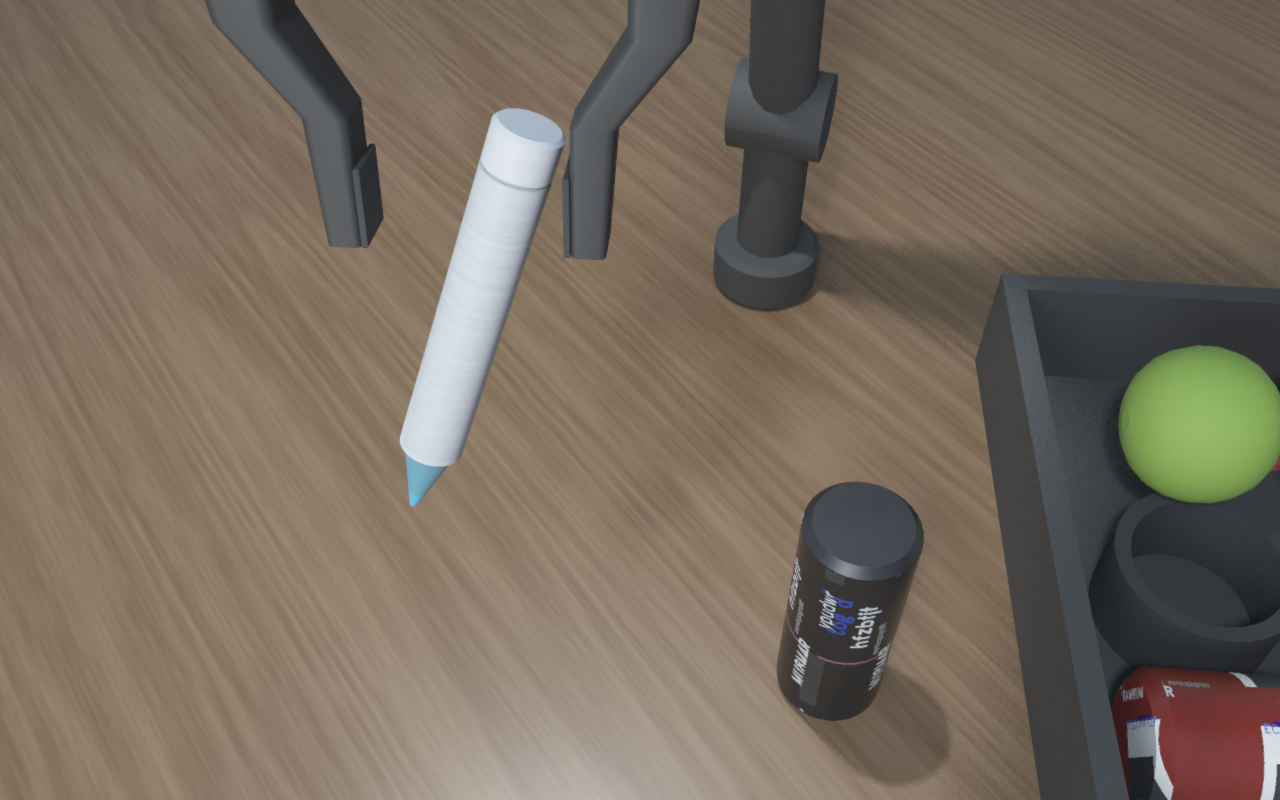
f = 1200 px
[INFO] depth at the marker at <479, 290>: 0.271 m
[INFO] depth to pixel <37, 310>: 0.800 m
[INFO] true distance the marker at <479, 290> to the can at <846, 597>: 0.298 m
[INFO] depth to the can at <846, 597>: 0.518 m
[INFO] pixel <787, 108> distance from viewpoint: 0.695 m
